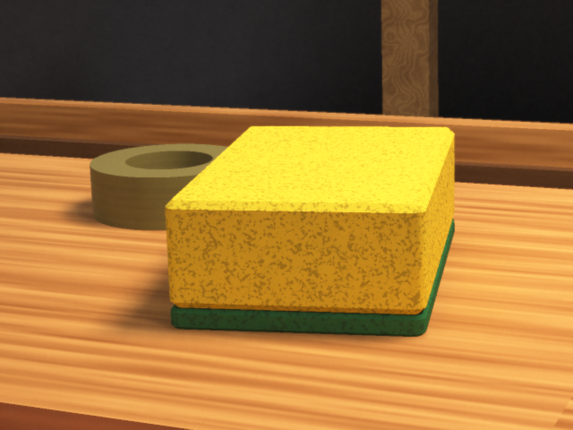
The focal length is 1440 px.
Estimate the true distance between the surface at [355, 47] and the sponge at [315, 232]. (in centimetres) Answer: 339.7 centimeters
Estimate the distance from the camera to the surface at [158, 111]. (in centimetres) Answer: 78.1 centimeters
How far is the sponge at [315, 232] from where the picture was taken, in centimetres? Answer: 38.2 centimeters
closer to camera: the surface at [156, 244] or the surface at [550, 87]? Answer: The surface at [156, 244]
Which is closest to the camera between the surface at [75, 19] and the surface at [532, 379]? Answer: The surface at [532, 379]
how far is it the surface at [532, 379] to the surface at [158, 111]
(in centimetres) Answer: 45.8 centimeters
